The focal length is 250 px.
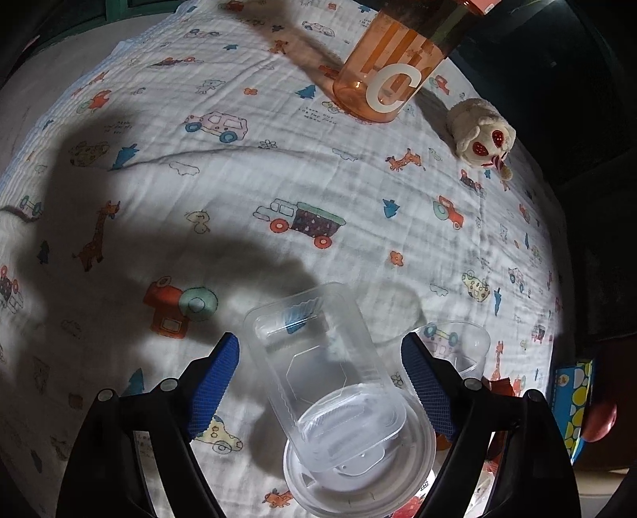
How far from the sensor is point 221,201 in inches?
5.57

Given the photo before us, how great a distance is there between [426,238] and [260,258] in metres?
0.14

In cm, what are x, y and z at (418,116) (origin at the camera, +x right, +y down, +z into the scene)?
(12.4, -19.2, 24.2)

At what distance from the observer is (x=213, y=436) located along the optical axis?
0.11 meters

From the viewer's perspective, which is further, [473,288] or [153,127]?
[473,288]

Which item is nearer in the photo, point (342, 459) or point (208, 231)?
point (342, 459)

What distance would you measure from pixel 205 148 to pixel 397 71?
0.16 meters

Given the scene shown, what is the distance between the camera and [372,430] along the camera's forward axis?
124 mm

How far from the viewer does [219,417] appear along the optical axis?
0.11 meters

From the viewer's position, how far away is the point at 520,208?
29.9cm

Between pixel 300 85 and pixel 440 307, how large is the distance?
0.24 m

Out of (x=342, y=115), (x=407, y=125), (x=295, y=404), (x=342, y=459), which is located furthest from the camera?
(x=407, y=125)

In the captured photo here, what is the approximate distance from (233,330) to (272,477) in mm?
99

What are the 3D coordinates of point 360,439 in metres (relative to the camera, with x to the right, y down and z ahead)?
(0.025, 0.101, 0.121)

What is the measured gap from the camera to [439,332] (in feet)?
0.58

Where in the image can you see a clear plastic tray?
(319, 359)

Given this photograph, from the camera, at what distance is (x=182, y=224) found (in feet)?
0.43

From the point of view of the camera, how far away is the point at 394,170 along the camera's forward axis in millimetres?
199
